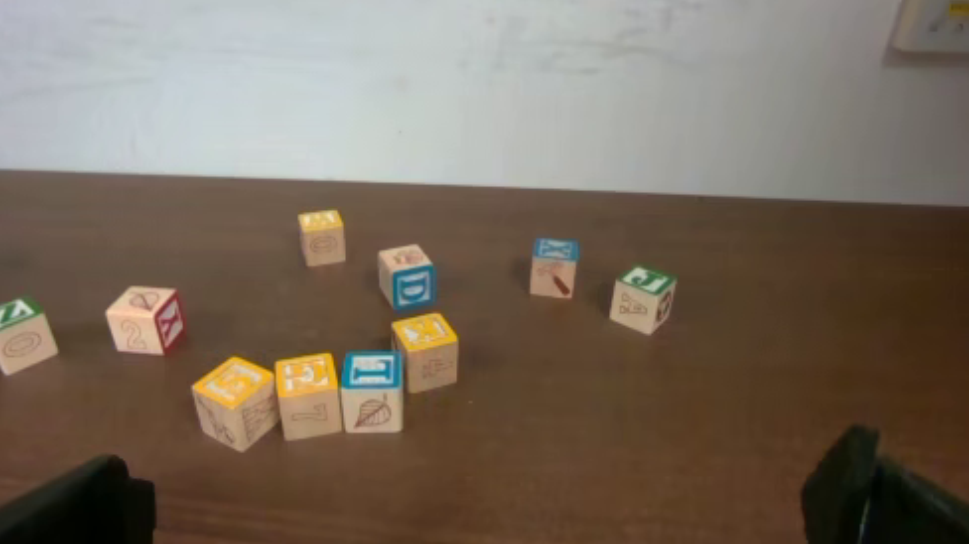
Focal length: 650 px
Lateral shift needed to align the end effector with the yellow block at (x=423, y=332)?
left 1.7 cm
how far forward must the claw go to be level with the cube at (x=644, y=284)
~30.6 cm
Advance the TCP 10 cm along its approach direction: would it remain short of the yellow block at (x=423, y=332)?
yes
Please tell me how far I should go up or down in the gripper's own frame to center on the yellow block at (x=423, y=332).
down 11.9 cm
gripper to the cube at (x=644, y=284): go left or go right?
right
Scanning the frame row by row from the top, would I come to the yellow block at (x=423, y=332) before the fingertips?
yes
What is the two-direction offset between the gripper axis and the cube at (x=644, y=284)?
right 12.4 cm, then down 11.9 cm
